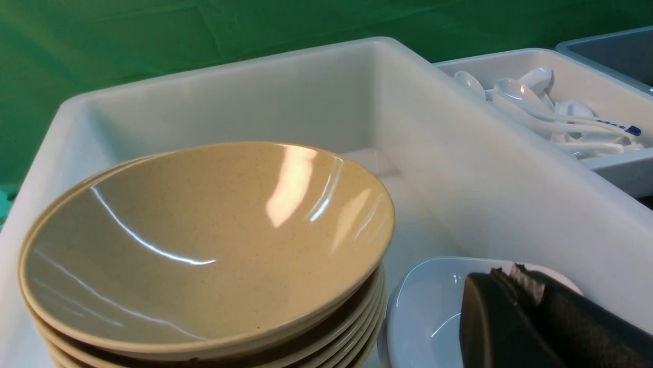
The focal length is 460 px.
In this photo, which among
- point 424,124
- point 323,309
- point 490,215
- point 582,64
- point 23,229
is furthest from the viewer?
point 582,64

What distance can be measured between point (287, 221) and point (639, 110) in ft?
1.445

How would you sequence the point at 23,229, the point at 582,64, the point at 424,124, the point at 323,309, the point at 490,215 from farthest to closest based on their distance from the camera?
the point at 582,64, the point at 424,124, the point at 490,215, the point at 23,229, the point at 323,309

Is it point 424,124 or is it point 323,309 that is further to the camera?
point 424,124

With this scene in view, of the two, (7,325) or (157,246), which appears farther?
(157,246)

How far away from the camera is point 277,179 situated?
0.403 meters

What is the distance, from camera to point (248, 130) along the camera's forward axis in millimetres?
602

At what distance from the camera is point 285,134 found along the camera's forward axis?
24.34 inches

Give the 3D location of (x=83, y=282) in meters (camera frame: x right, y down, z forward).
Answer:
(-0.160, 0.061, 0.302)

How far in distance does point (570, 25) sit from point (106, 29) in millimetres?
635

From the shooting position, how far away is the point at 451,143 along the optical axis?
0.464 meters

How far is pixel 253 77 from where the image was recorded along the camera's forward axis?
1.872 feet

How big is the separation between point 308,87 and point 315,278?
0.316 meters

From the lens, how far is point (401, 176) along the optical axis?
59.9cm

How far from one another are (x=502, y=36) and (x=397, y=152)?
24.4 cm

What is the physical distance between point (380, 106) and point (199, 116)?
0.770 ft

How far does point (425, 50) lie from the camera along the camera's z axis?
654 mm

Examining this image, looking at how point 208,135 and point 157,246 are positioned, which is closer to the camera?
point 157,246

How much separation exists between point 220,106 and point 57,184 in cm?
23.1

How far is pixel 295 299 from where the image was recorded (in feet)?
1.148

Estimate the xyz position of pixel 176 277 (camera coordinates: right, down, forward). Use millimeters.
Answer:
(-120, 69, 363)

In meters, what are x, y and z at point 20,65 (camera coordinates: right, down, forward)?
(-0.370, -0.149, 0.553)

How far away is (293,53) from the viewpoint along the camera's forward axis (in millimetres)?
588
